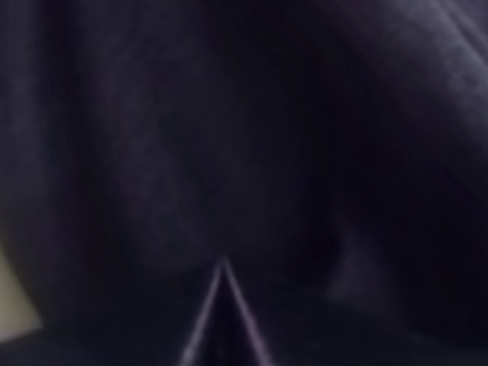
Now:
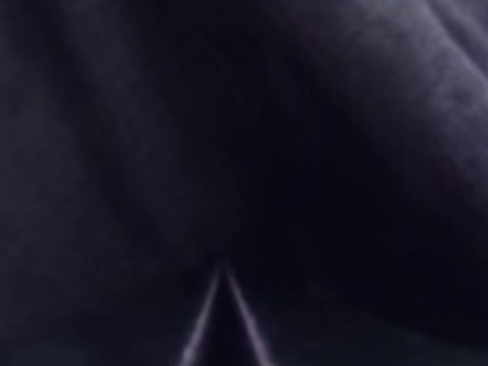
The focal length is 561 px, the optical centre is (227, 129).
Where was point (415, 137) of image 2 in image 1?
[435, 108]
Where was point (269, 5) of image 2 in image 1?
[328, 8]
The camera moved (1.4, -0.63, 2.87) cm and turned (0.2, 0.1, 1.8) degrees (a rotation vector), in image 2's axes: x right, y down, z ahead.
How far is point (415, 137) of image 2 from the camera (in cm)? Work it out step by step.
In image 1: (435, 108)
Lens distortion: too large to triangulate
Depth ≈ 7.9 cm
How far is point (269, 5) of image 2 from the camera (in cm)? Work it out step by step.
In image 1: (328, 8)
Lens distortion: small
Without the rotation = (328, 8) rotated by (-0.2, -0.1, -1.8) degrees = (323, 7)
Parallax in x = 323 − 269 = 54 px
Pixels from centre = 323 − 227 = 96 px
Depth = (focal length × move right − pixels from centre × move ahead) ÷ parallax = (561 × 1.4 − 96 × 2.87) ÷ 54 = (785.4 − 275.52) ÷ 54 = 509.88 ÷ 54 = 9.4 cm
